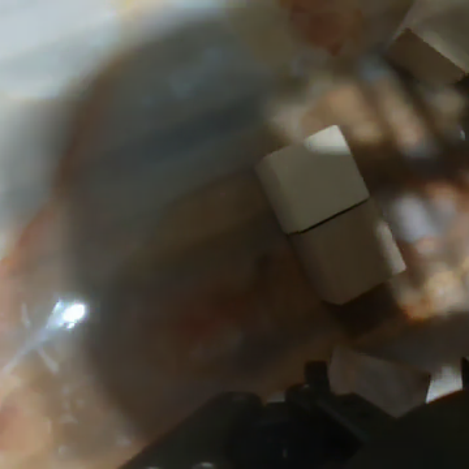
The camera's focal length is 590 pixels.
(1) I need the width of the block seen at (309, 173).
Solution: roughly 3.6 cm
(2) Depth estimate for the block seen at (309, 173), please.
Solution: It's about 21.2 cm away.
